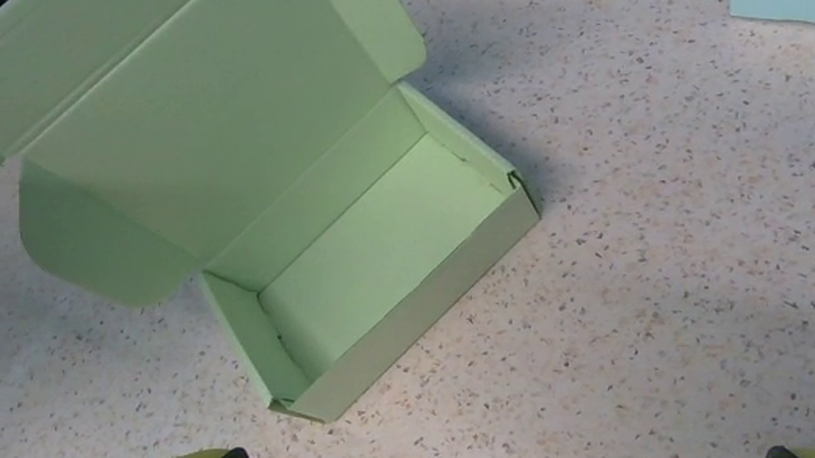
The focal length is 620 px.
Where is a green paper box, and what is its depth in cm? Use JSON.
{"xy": [207, 112], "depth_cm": 27.3}
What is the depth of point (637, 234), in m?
0.29
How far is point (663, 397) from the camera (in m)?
0.25
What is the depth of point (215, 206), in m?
0.30
